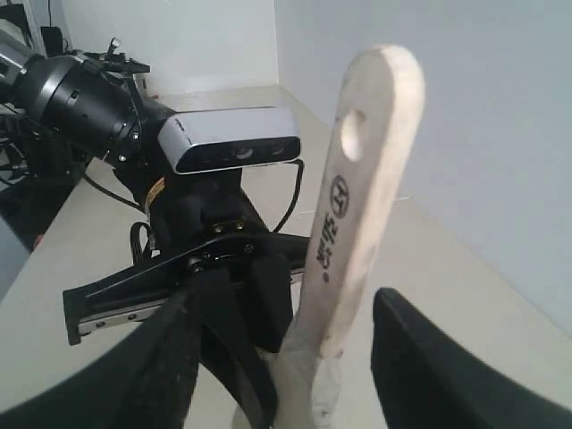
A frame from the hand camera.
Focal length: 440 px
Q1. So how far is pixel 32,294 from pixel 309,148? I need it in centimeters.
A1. 69.1 centimetres

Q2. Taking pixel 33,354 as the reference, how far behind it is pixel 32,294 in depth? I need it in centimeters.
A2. 11.5 centimetres

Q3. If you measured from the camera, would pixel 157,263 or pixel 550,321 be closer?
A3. Pixel 157,263

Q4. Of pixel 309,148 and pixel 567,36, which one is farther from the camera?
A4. Pixel 309,148

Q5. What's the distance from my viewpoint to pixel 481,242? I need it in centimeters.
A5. 63.9 centimetres

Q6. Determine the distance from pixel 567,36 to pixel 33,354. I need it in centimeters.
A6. 69.1 centimetres

